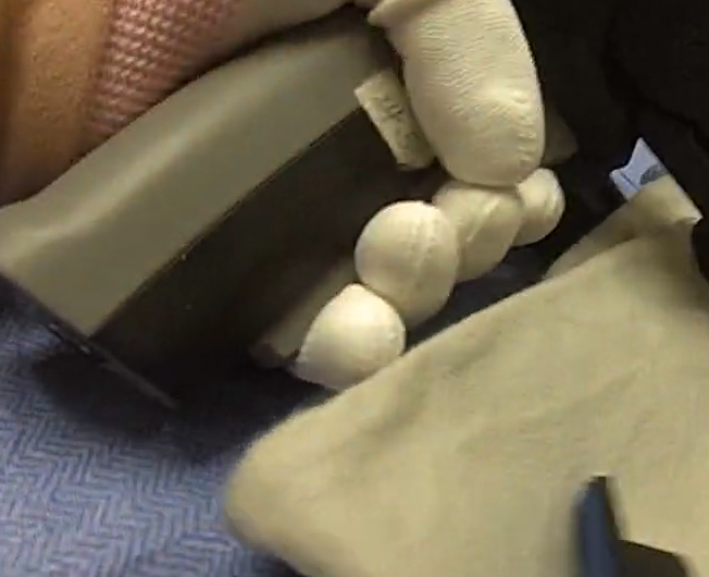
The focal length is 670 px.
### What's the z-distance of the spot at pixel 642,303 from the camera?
Approximately 0.150 m.

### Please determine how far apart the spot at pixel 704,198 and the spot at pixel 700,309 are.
Approximately 0.035 m.

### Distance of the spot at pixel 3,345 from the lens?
Approximately 0.107 m.

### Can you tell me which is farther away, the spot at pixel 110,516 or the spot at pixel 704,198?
The spot at pixel 704,198.

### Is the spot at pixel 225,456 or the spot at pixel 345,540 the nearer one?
The spot at pixel 345,540.

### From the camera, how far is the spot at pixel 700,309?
Approximately 0.164 m.

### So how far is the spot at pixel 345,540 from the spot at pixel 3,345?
Approximately 0.069 m.

